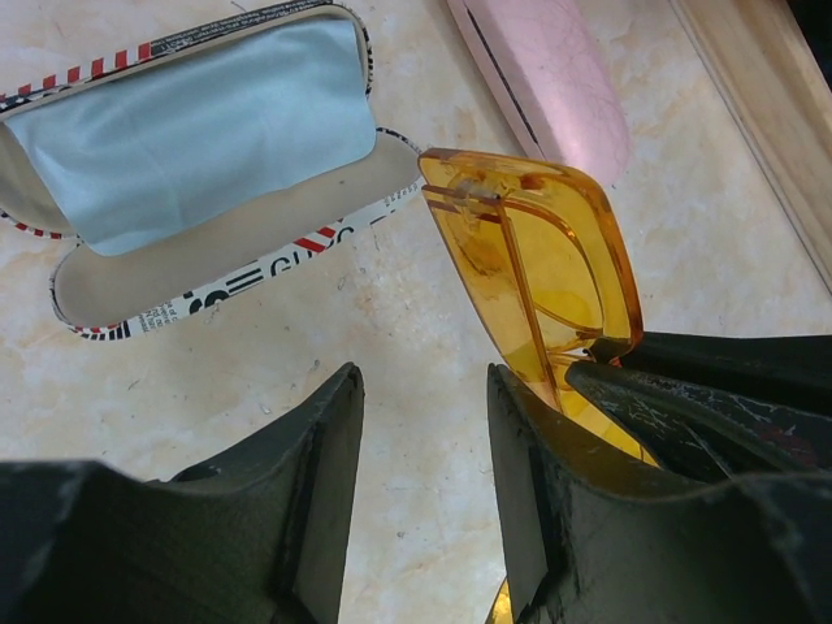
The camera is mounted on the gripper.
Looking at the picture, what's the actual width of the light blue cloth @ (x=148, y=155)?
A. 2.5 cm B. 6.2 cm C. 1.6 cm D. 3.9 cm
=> B
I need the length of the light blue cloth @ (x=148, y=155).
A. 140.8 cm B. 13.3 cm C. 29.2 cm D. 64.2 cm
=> B
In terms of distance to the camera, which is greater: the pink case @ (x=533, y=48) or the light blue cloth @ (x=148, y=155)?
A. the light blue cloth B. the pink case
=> B
